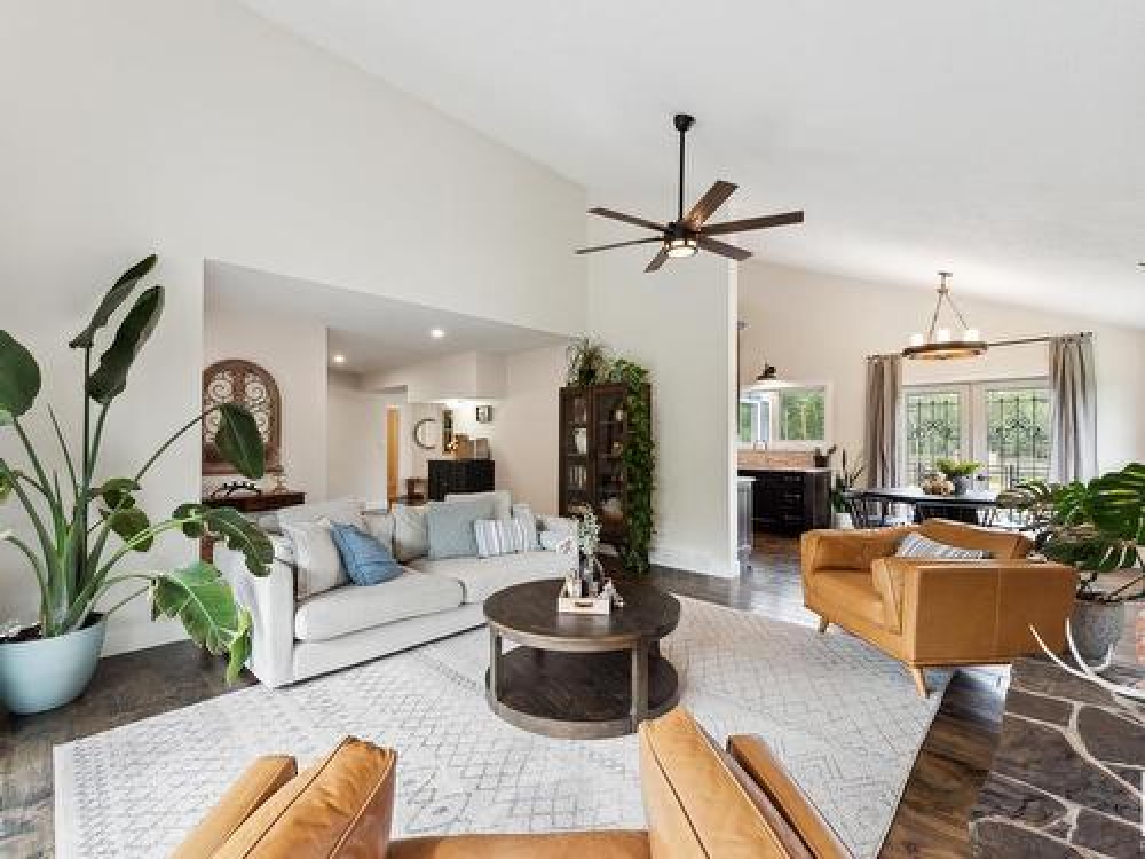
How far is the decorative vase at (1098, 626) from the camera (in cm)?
239.8
